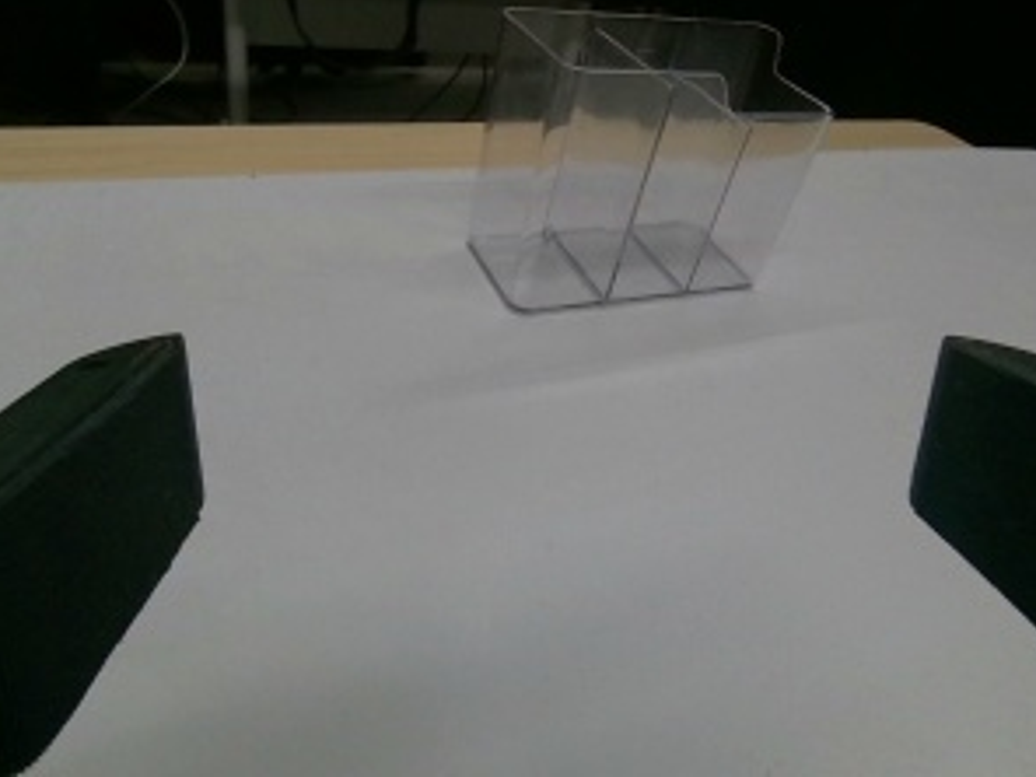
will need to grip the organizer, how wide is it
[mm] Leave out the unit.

133

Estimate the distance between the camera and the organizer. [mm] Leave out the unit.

276

